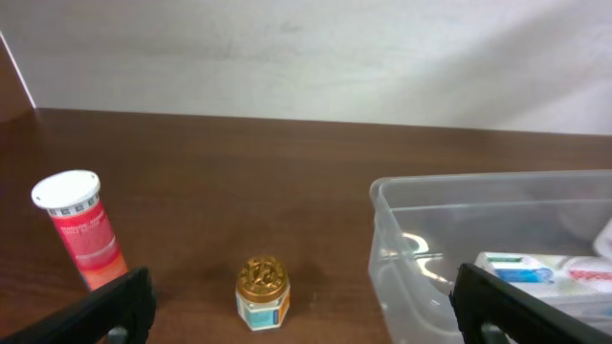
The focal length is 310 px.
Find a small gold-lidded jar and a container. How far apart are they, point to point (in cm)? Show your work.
Small gold-lidded jar: at (262, 286), depth ≈ 23.9 cm
Container: at (449, 218), depth ≈ 33.5 cm
Difference in the image plane ≈ 19.3 cm
Depth difference = 33.5 - 23.9 = 9.6 cm
Straight-line distance = √(difference in the image plane² + depth difference²) = √(19.3² + 9.6²) = 21.6 cm
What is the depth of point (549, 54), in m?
0.56
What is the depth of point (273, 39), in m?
0.56
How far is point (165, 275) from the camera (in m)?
0.30
